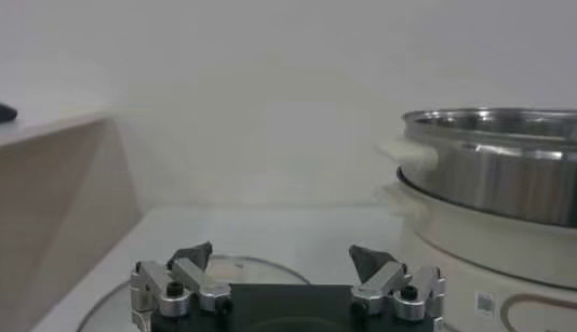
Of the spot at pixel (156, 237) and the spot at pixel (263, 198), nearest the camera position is the spot at pixel (156, 237).
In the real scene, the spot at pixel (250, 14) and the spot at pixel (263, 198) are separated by 35.9 centimeters, point to point.
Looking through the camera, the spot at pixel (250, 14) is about 64.5 centimeters away.
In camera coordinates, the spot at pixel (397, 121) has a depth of 70.7 centimeters.
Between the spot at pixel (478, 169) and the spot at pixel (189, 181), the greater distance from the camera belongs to the spot at pixel (189, 181).
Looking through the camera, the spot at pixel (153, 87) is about 67.7 centimeters away.
